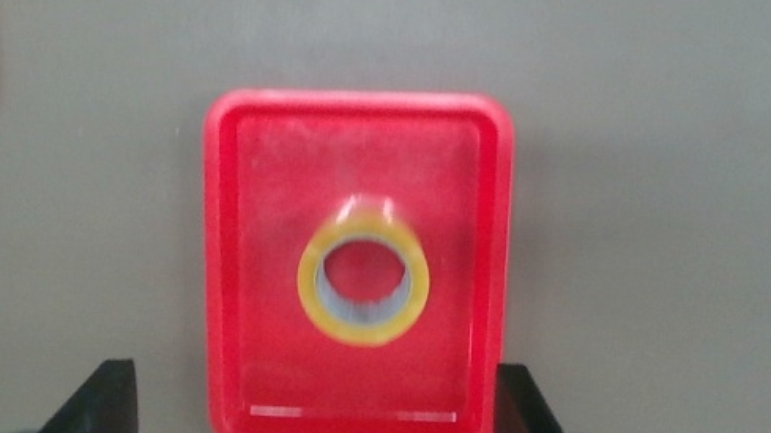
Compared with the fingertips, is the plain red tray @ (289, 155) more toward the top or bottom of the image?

top

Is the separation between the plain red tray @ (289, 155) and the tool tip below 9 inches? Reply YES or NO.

NO

